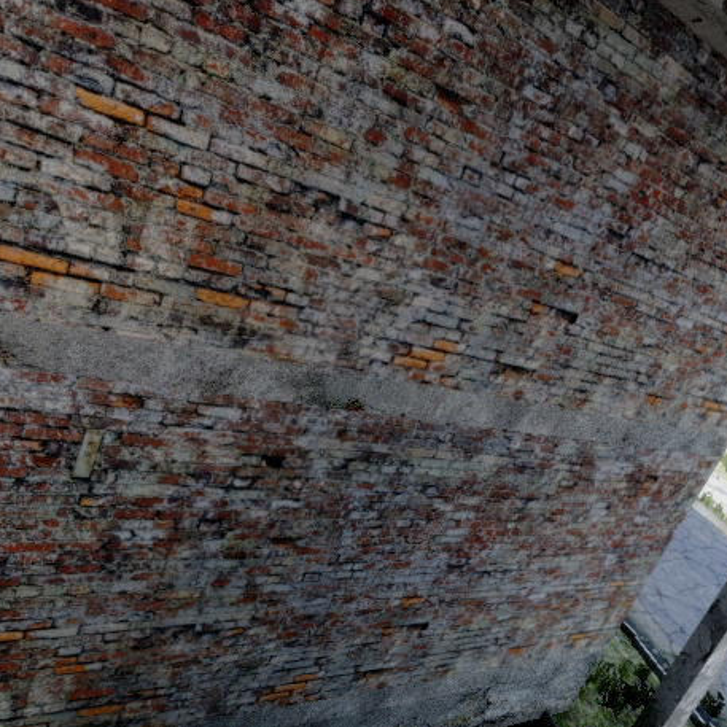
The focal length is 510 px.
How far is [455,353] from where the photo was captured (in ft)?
13.1

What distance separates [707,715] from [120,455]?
399 inches

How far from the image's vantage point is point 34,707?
13.7 ft

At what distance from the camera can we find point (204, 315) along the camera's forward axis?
3199 mm

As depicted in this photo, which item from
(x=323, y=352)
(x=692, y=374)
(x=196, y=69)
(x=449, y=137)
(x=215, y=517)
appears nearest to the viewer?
(x=196, y=69)

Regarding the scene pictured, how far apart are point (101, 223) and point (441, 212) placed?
6.68 ft

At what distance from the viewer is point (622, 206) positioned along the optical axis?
386 centimetres

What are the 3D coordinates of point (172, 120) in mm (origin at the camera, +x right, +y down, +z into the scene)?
(-988, -1280, 2653)

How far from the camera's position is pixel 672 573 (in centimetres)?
1194

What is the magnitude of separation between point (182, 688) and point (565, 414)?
4.04 metres

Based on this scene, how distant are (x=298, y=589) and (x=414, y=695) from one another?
252 centimetres

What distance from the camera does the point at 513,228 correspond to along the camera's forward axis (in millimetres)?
3621

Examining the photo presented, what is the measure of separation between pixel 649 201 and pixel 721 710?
365 inches

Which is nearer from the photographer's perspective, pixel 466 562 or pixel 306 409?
pixel 306 409

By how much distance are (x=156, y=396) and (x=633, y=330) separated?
404 centimetres

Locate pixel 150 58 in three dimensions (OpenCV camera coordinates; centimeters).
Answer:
(-105, -152, 250)

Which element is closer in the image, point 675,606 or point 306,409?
point 306,409

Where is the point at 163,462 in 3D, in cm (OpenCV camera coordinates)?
(-131, 63, 358)

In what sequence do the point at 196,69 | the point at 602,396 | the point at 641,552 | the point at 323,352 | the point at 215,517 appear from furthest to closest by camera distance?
the point at 641,552 > the point at 602,396 > the point at 215,517 > the point at 323,352 > the point at 196,69

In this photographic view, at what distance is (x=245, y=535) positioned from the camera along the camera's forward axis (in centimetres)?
410

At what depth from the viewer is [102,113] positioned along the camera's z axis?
2552 millimetres

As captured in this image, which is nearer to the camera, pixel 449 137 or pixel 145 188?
pixel 145 188

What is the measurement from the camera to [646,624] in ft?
32.7
